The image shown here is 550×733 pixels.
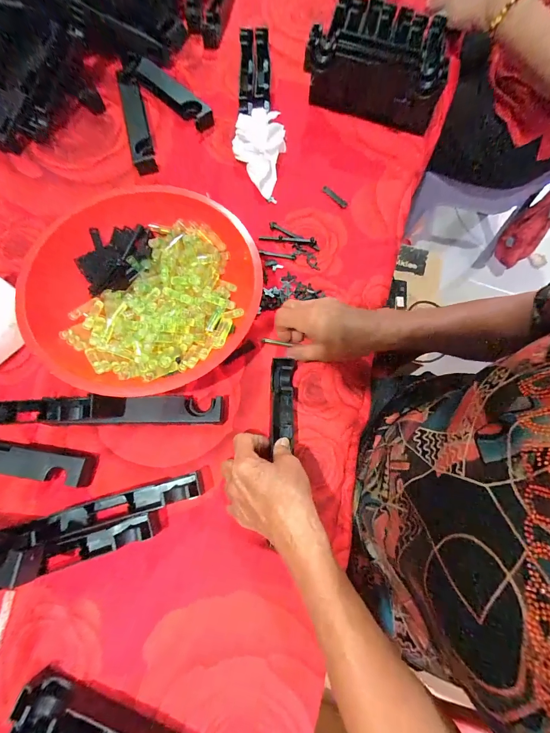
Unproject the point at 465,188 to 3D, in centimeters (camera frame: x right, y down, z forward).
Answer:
(44.0, -41.2, 72.3)

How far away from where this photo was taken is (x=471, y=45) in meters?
0.521

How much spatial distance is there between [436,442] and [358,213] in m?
0.361

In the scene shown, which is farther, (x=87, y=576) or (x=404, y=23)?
(x=404, y=23)

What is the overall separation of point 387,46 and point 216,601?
73.3 cm

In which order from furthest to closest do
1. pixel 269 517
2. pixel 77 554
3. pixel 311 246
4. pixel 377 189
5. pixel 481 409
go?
pixel 377 189, pixel 311 246, pixel 77 554, pixel 269 517, pixel 481 409

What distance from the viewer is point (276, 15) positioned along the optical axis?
1.903 ft

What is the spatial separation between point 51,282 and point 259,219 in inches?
11.37

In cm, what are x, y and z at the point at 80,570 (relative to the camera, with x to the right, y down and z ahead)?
(-19.3, 20.1, 30.9)

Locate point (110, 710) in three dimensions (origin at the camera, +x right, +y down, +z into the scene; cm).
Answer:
(-14.4, 30.2, 27.4)

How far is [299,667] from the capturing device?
29.1 centimetres

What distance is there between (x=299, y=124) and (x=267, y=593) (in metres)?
0.642

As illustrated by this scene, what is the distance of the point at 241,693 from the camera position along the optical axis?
11.18 inches

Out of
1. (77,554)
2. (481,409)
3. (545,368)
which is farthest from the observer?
(77,554)

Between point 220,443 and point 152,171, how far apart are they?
415mm

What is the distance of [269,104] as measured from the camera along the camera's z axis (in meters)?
0.519

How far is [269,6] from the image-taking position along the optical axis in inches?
22.82

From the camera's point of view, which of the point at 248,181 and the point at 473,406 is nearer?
the point at 473,406

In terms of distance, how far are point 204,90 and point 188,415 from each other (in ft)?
1.914

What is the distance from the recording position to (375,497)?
0.319 metres

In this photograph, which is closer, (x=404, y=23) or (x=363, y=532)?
(x=363, y=532)

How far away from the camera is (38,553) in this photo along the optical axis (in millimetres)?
282

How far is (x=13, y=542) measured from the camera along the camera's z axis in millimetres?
280
